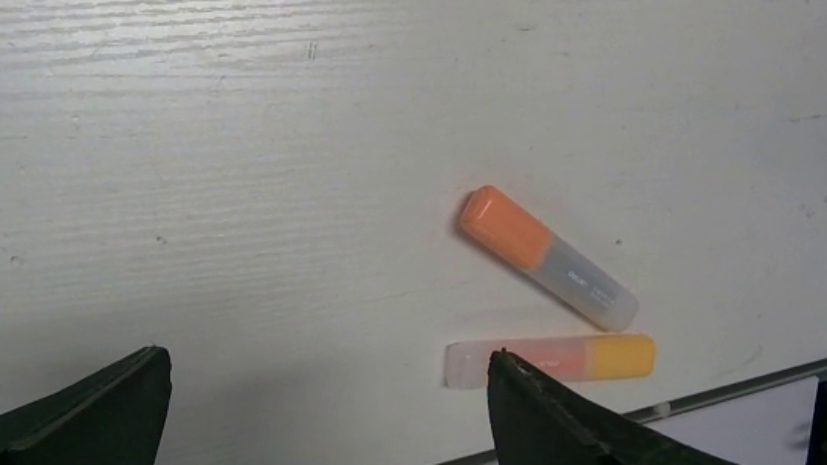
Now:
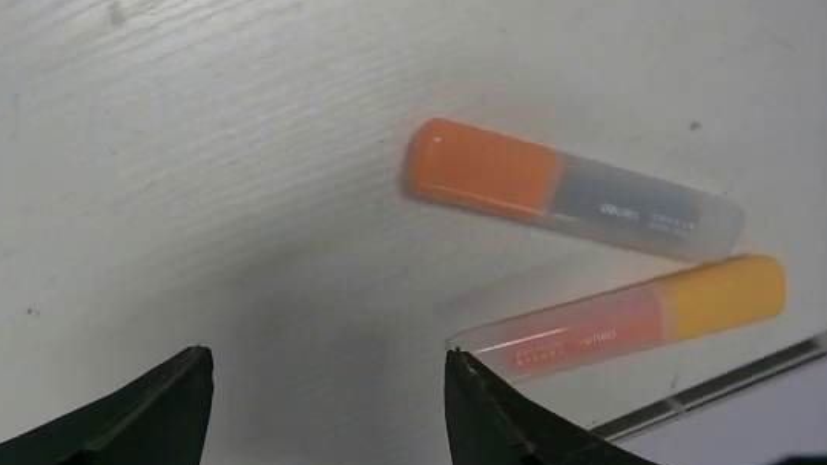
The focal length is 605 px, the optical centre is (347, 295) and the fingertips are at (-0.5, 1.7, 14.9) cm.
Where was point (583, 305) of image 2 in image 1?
[539, 340]
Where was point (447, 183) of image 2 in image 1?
[489, 228]
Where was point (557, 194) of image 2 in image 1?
[546, 257]
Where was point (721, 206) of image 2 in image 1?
[628, 295]
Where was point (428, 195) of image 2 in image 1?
[472, 233]
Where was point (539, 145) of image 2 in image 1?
[541, 223]
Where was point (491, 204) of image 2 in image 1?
[508, 251]
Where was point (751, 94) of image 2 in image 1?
[649, 232]
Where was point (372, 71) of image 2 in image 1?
[453, 143]
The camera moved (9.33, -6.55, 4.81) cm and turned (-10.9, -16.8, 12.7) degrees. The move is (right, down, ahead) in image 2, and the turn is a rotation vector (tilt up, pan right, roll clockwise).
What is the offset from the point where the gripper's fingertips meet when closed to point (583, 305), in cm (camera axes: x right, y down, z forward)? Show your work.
Same point in image 1: (539, 340)
Lens distortion: small
Without the rotation = (539, 340) rotated by (10.9, 16.8, -12.7) degrees = (757, 150)
Parallax in x = 757 − 583 = 174 px
Pixels from centre = 757 − 347 = 410 px
Depth = (focal length × move right − pixels from centre × move ahead) ÷ parallax = (605 × 9.33 − 410 × 4.81) ÷ 174 = (5644.65 − 1972.1) ÷ 174 = 3672.55 ÷ 174 = 21.1 cm
Right of the camera = (x − centre x) × depth ÷ focal length = (583 − 347) × 21.1 ÷ 605 = 8.2 cm
Down from the camera = (y − centre y) × depth ÷ focal length = (305 − 295) × 21.1 ÷ 605 = 0.3 cm
From the fingertips = (right, down, depth) − fingertips = (8.2, 0.3, 21.1) − (-0.5, 1.7, 14.9) = (8.7, -1.4, 6.2) cm
Between the fingers? no
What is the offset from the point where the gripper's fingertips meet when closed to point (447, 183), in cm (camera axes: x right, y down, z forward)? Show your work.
Same point in image 1: (489, 228)
Lens distortion: small
Without the rotation = (489, 228) rotated by (10.9, 16.8, -12.7) degrees = (671, 34)
Parallax in x = 671 − 447 = 224 px
Pixels from centre = 671 − 347 = 324 px
Depth = (focal length × move right − pixels from centre × move ahead) ÷ parallax = (605 × 9.33 − 324 × 4.81) ÷ 224 = (5644.65 − 1558.44) ÷ 224 = 4086.21 ÷ 224 = 18.2 cm
Right of the camera = (x − centre x) × depth ÷ focal length = (447 − 347) × 18.2 ÷ 605 = 3.0 cm
Down from the camera = (y − centre y) × depth ÷ focal length = (183 − 295) × 18.2 ÷ 605 = -3.4 cm
From the fingertips = (right, down, depth) − fingertips = (3.0, -3.4, 18.2) − (-0.5, 1.7, 14.9) = (3.5, -5.1, 3.3) cm
Between the fingers? no
